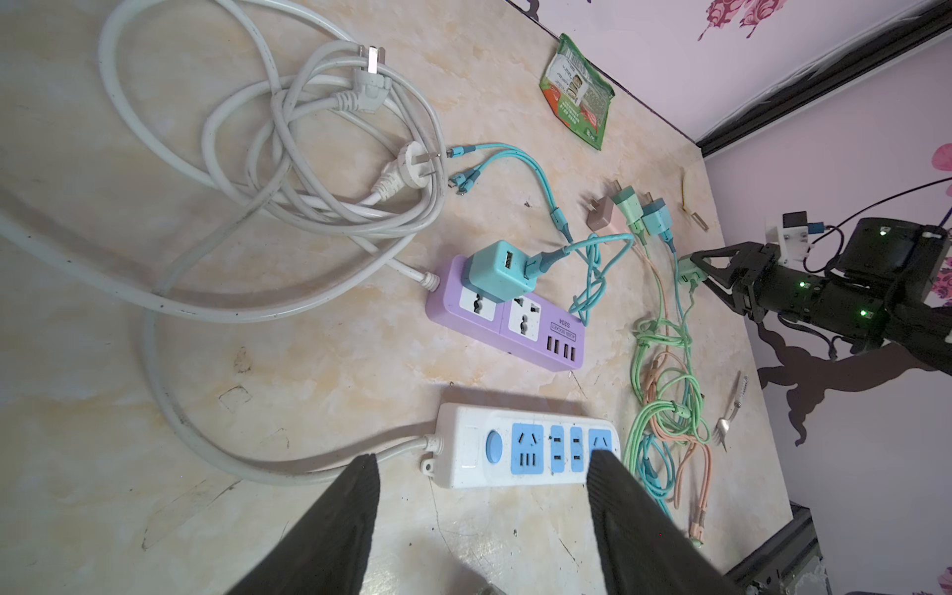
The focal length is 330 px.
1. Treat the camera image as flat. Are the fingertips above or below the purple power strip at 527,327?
Below
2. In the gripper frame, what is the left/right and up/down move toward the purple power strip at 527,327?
1.7 in to the right and 3.0 in down
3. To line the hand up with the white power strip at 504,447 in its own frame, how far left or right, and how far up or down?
0.8 in to the right and 5.1 in down
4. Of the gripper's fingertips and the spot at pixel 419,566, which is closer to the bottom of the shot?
The spot at pixel 419,566
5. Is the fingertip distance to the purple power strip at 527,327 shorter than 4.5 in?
No
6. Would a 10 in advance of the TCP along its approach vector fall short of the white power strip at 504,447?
No
